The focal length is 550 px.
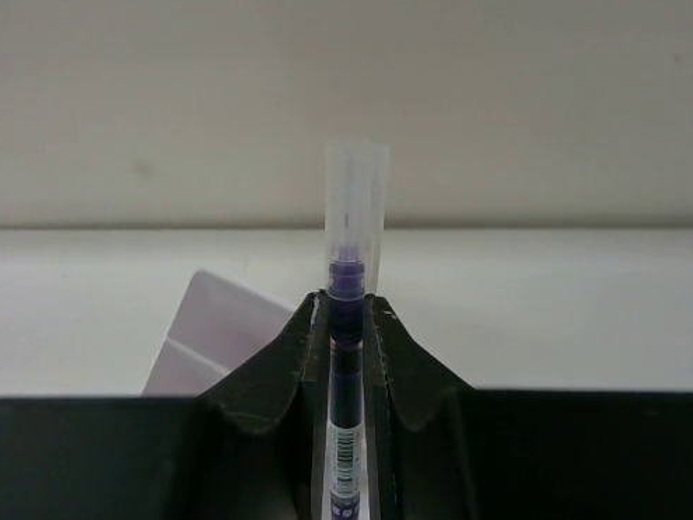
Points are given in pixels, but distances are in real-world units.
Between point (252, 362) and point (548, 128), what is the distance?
1.235ft

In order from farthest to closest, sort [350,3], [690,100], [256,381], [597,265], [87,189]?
1. [87,189]
2. [597,265]
3. [690,100]
4. [350,3]
5. [256,381]

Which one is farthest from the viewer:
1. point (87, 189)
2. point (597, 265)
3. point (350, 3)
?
point (87, 189)

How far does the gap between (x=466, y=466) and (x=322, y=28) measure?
0.369 metres

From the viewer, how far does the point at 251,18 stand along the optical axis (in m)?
0.363

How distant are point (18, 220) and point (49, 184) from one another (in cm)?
10.0

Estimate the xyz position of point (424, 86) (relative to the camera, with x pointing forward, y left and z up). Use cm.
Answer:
(39.3, -5.7, 12.6)

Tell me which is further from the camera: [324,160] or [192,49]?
[324,160]

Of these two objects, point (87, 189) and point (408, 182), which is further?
point (87, 189)

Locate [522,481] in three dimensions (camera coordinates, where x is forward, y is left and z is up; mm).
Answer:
(31, -10, -12)

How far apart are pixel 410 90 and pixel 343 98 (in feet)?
0.168

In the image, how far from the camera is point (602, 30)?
0.339 metres

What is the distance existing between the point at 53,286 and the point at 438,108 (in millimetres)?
421

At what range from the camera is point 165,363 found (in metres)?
0.374

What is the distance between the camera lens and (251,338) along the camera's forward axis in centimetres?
37.2

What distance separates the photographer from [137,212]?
570mm

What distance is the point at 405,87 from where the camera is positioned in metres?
0.396

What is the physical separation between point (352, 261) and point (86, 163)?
448 millimetres

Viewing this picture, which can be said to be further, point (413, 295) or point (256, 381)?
point (413, 295)

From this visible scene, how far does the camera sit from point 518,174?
0.457m

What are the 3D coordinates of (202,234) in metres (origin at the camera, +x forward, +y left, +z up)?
(0.572, 0.150, 0.027)

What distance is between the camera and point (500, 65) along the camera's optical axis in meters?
0.370

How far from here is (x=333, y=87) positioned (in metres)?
0.404
